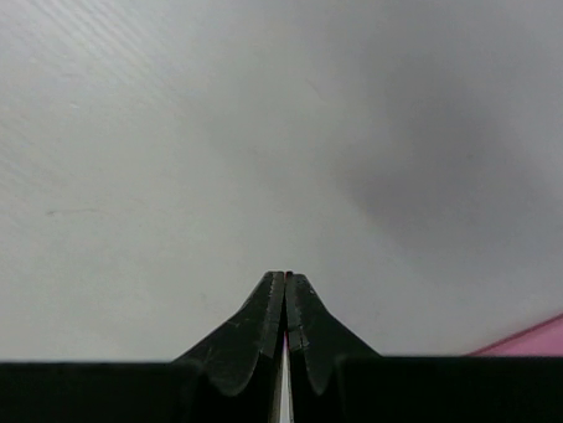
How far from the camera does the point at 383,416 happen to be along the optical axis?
0.104 ft

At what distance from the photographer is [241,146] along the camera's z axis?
18.8 cm

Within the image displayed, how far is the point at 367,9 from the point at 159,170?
0.320 feet

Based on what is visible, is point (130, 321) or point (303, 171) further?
point (130, 321)

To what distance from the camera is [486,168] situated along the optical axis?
0.192 meters

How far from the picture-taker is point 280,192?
199 mm

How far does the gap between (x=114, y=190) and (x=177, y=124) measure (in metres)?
0.040

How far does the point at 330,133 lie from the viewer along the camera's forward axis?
7.28 inches

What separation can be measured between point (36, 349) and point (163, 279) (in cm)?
8.5

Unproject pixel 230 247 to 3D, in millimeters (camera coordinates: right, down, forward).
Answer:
(-22, 16, 213)

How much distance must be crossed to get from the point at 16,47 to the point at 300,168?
0.361 ft

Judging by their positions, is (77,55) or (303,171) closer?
(77,55)

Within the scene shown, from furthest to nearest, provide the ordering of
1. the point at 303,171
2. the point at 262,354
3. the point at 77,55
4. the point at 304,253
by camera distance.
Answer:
the point at 304,253
the point at 303,171
the point at 77,55
the point at 262,354

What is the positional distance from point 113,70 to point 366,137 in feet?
0.312

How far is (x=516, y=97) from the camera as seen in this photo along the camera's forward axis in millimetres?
177

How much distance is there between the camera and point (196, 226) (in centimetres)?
20.7

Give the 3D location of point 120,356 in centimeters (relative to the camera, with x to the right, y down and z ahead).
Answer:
(-8.2, 7.4, 25.0)

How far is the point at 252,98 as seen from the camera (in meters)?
0.178

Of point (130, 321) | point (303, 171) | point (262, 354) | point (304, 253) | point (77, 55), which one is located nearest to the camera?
point (262, 354)

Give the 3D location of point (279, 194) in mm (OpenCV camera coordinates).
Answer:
(-1, -7, 199)

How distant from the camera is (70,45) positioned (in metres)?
0.168

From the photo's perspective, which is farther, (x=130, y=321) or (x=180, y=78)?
(x=130, y=321)

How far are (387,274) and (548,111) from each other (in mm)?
93
